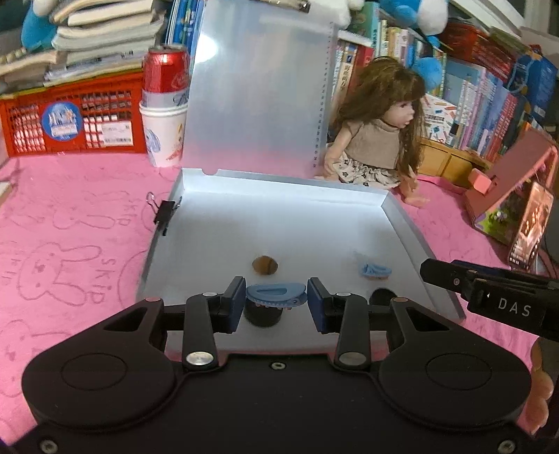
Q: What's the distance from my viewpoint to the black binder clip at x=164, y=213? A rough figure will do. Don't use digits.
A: twenty-four centimetres
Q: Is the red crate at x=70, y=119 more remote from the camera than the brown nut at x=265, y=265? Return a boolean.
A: true
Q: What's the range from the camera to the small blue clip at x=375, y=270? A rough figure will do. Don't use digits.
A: twenty-seven centimetres
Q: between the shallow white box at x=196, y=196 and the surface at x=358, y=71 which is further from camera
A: the surface at x=358, y=71
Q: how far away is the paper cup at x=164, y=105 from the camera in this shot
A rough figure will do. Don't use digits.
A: thirty-one centimetres
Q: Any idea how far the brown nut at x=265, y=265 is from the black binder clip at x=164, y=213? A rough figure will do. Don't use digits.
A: eleven centimetres
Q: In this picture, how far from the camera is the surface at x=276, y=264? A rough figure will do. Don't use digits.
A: twenty-five centimetres
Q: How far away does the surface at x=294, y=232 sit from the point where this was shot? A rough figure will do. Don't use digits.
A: thirty centimetres
